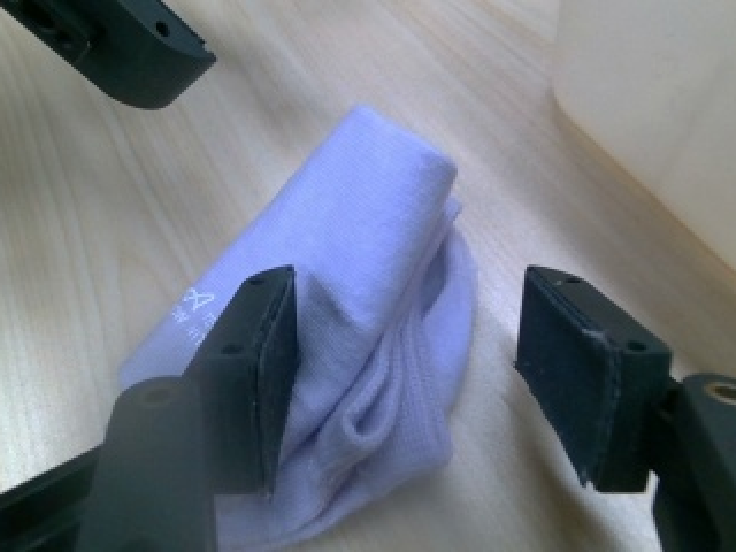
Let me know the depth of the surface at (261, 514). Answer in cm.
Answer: 9.0 cm.
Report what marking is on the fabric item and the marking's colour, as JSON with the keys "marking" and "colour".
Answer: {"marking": "small printed logo with lettering", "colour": "white"}
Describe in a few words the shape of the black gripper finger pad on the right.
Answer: blocky, with flat faces
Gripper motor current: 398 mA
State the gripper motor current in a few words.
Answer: 398 mA
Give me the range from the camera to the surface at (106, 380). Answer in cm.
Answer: 13.2 cm.
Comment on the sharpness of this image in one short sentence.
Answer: The image is a little soft and lacks fine detail.
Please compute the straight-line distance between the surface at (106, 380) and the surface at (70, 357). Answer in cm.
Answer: 1.5 cm.
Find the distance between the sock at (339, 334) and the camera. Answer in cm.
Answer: 8.6 cm.
